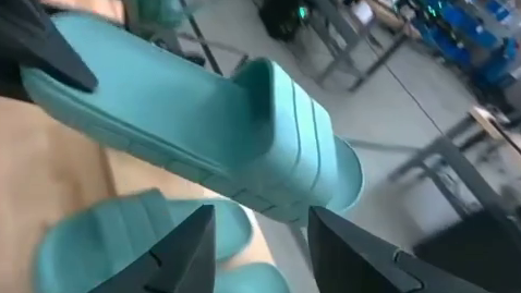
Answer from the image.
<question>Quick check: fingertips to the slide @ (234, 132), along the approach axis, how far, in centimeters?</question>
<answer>12.4 cm</answer>
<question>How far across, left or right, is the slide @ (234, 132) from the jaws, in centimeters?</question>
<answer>left 1.2 cm</answer>
